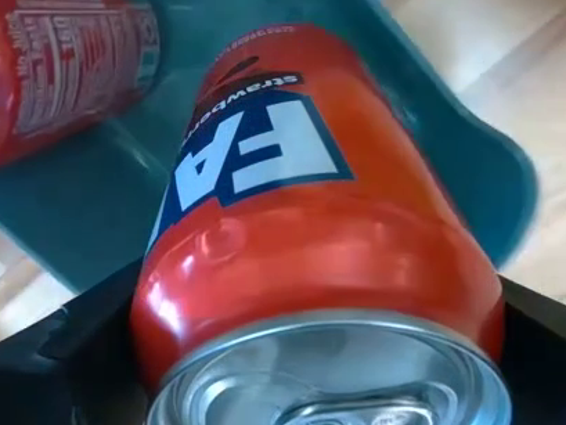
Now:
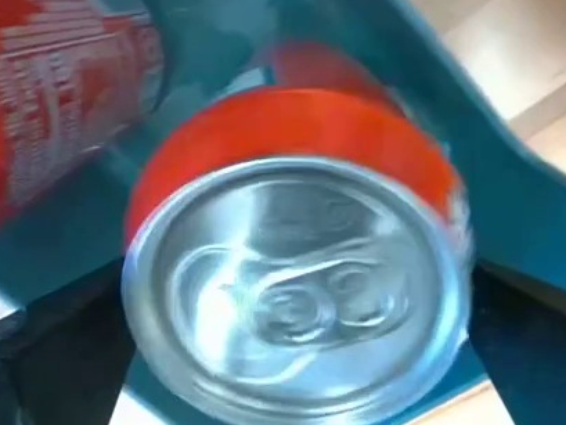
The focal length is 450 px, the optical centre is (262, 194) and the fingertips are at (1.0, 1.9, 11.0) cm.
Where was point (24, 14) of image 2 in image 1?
out of view
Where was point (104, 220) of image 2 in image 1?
[103, 183]
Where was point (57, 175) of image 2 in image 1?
[59, 122]
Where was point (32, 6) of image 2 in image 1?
out of view
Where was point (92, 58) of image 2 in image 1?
[92, 27]
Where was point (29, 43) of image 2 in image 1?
[39, 5]
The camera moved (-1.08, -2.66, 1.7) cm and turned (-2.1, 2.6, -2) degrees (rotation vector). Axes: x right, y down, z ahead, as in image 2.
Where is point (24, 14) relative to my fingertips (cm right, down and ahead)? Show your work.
Same point in image 1: out of view, so can't triangulate
Depth by eye: about 9.8 cm
Right of the camera = (x - centre x) * depth / focal length = (24 - 262) * 9.8 / 450 = -5.2 cm
Down from the camera = (y - centre y) * depth / focal length = (14 - 194) * 9.8 / 450 = -3.9 cm
Offset = (right, down, depth) - fingertips = (-5.2, -3.9, 9.8) - (1.0, 1.9, 11.0) = (-6.2, -5.8, -1.2) cm
Would closing now pinch that exact spot? no
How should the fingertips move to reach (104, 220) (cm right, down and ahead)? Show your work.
Same point in image 1: (103, 183)
Lens distortion: small
With the camera's turn undone = (103, 183) rotated by (2.1, -2.6, 2) degrees = (80, 160)
Parallax in y = 160 - 220 = -60 px
Pixels from centre = 160 - 194 = -34 px
Depth = (focal length * move down - pixels from centre * move ahead) / parallax = (450 * (-2.66) - (-34) * 1.7) / (-60) = (-1197 - (-57.8)) / (-60) = -1139.2 / (-60) = 19.0 cm
Right of the camera = (x - centre x) * depth / focal length = (104 - 262) * 19.0 / 450 = -6.7 cm
Down from the camera = (y - centre y) * depth / focal length = (220 - 194) * 19.0 / 450 = 1.1 cm
Offset = (right, down, depth) - fingertips = (-6.7, 1.1, 19.0) - (1.0, 1.9, 11.0) = (-7.7, -0.8, 8.0) cm
Would closing now pinch that exact spot? no
